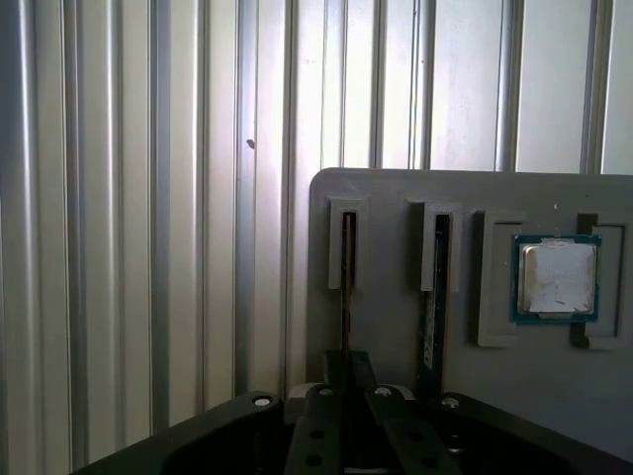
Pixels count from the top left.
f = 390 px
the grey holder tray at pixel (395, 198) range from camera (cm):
17.1
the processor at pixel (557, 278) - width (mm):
35
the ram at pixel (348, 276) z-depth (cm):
16.2
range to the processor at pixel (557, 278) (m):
0.161
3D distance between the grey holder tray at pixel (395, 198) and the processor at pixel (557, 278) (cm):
7.5
